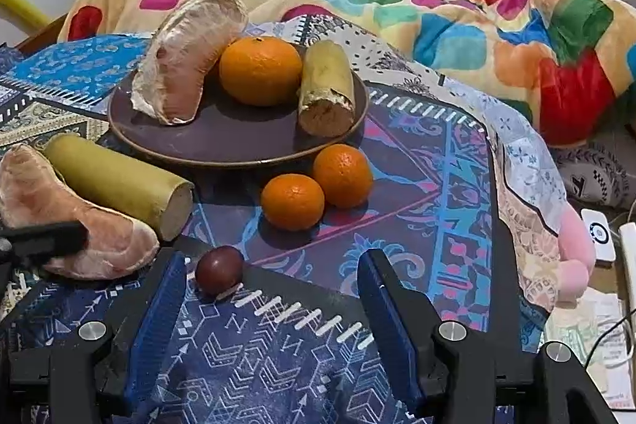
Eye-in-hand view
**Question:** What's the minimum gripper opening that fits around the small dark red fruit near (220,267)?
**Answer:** around 2.5 cm

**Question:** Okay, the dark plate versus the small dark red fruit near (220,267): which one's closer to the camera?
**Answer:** the small dark red fruit

